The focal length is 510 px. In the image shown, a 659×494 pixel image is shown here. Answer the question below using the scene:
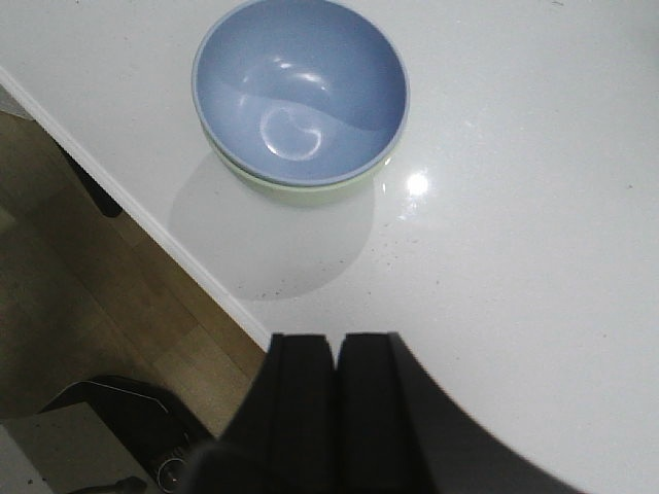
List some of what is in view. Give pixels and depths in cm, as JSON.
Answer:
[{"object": "green bowl", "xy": [306, 191], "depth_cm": 30.4}, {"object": "blue bowl", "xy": [300, 87], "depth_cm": 37.8}]

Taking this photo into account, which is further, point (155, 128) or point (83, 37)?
point (83, 37)

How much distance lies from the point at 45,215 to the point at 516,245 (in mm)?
1190

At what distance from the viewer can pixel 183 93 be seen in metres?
0.406

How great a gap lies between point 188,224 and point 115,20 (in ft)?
0.684

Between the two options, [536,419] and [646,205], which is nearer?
[536,419]

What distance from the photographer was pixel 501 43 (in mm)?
447

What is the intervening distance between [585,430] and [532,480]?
288mm

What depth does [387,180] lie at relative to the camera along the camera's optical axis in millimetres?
380

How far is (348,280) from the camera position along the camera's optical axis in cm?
34.5

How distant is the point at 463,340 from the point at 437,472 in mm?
273

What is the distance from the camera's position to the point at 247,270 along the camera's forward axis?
345 millimetres

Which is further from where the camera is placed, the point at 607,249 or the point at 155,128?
the point at 155,128

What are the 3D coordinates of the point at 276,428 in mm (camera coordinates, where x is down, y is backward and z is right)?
(31, -81, -8)

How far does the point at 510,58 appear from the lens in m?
0.440

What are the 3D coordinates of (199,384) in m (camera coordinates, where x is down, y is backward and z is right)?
(0.318, -1.085, -0.270)

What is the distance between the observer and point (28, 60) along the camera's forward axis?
411mm

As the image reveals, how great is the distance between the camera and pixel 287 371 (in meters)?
0.095
